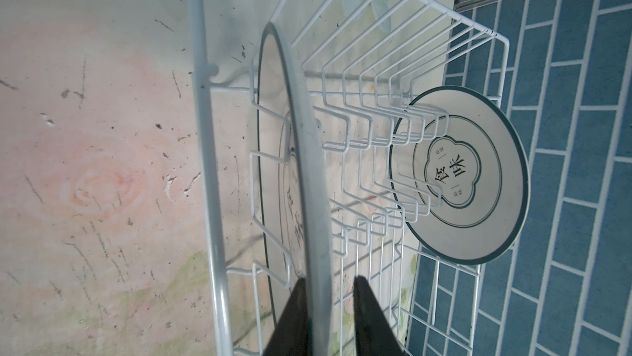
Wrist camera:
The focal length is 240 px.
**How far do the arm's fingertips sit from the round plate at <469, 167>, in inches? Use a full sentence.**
The gap from the gripper tips to the round plate at <469, 167> is around 8.6 inches.

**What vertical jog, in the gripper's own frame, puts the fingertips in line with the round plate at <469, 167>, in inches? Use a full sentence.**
The up/down move of the end effector in its own frame that lines it up with the round plate at <469, 167> is 1.5 inches down.

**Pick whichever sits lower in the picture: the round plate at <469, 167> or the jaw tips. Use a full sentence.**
The jaw tips are lower in the picture.

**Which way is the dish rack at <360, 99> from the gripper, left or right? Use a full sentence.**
To bring the tool in line with the dish rack at <360, 99>, nudge it right.

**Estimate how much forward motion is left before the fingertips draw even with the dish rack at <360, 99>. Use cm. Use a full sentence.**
Along the gripper's pointing direction, the dish rack at <360, 99> lies ahead of the fingertips by 23.4 centimeters.

